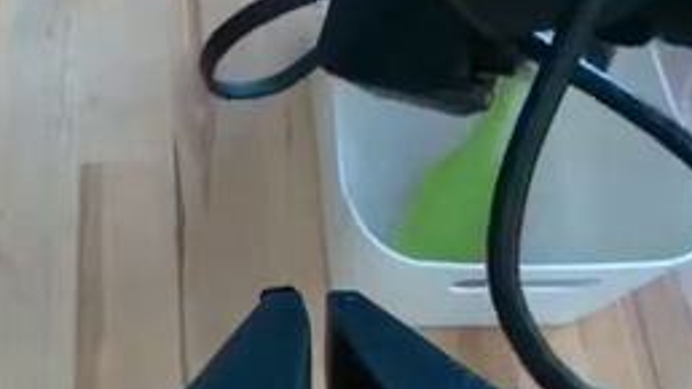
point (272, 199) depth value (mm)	402
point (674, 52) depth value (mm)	494
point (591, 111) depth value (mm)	420
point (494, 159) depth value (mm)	390
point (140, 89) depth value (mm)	419
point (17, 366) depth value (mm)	342
